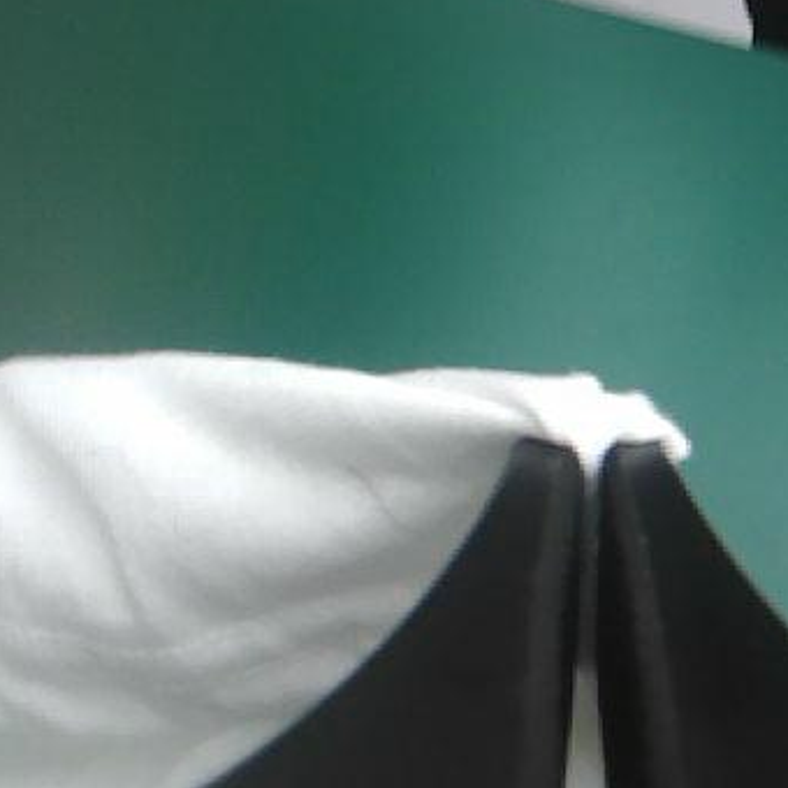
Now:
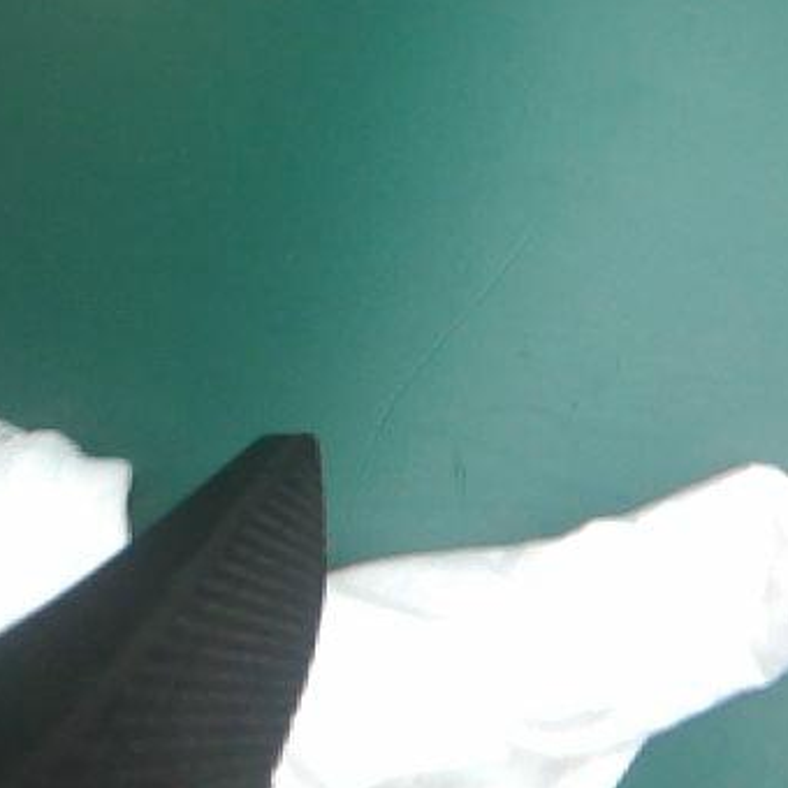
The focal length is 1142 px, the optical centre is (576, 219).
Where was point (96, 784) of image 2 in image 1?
on the gripper
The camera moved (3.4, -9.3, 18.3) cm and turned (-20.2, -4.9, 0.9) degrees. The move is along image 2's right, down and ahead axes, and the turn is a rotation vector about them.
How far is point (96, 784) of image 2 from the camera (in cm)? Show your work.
Match in image 1: it moves with the camera, so can't triangulate
Depth by eye ≈ 6.9 cm
